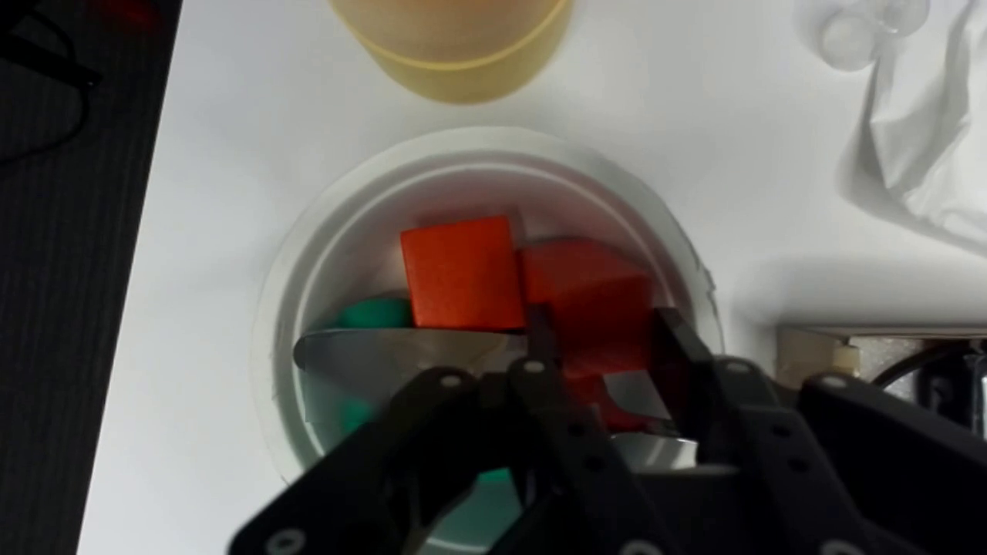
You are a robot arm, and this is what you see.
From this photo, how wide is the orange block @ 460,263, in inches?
1.5 in
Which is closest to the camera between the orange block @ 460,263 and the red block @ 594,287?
the red block
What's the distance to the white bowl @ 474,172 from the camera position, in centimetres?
18.7 cm
